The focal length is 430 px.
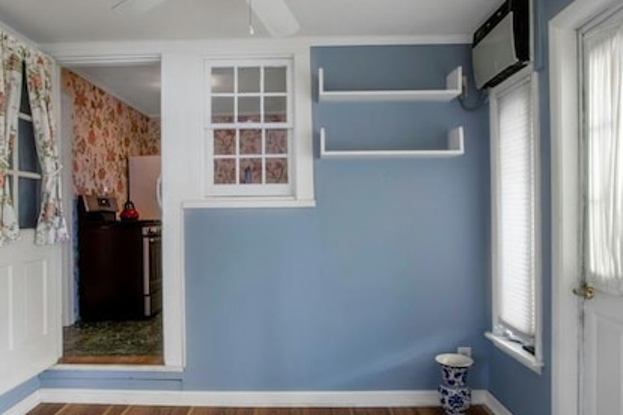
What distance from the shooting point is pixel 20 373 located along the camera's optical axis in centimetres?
241

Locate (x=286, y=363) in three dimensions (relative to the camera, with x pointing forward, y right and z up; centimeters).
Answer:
(271, -16, -99)

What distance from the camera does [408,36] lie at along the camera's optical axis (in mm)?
2747

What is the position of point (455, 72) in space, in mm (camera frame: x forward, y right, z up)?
(2609, 848, 799)

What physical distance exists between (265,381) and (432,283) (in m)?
1.23

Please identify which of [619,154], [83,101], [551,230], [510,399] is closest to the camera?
[619,154]

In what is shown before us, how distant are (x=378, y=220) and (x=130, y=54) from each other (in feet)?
6.38

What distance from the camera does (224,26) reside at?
2.53 m

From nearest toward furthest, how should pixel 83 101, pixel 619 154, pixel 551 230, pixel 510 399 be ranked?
pixel 619 154
pixel 551 230
pixel 510 399
pixel 83 101

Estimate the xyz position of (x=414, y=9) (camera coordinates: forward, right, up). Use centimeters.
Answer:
(239, 56, 108)

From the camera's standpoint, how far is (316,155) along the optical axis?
2.75 meters

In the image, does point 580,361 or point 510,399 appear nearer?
point 580,361

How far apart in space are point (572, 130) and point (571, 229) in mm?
440

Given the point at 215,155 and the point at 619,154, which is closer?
the point at 619,154

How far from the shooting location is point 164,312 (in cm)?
271

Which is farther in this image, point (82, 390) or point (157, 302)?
point (157, 302)

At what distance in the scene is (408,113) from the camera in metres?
2.76

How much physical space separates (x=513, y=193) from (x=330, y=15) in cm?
144

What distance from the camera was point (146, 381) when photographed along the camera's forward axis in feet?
8.89

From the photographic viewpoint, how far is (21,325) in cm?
246

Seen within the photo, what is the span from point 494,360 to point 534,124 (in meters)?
1.44

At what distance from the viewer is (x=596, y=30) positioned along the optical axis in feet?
6.09

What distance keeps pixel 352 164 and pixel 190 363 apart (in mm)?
1636
